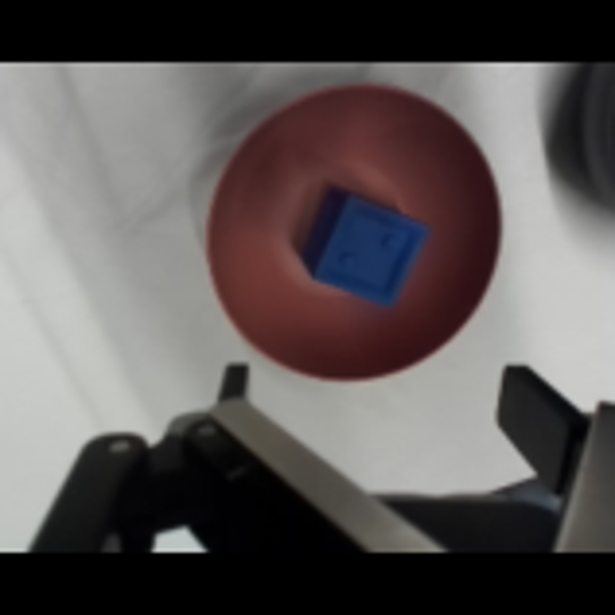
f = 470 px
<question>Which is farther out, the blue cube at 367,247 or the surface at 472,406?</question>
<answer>the surface at 472,406</answer>
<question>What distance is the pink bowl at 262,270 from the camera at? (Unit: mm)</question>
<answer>~328 mm</answer>
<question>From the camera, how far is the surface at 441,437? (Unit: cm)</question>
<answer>~39.2 cm</answer>
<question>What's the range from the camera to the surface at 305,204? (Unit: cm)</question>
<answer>~32.6 cm</answer>
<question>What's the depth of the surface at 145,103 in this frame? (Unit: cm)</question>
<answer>~29.7 cm</answer>
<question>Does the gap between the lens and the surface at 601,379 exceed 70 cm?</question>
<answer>no</answer>
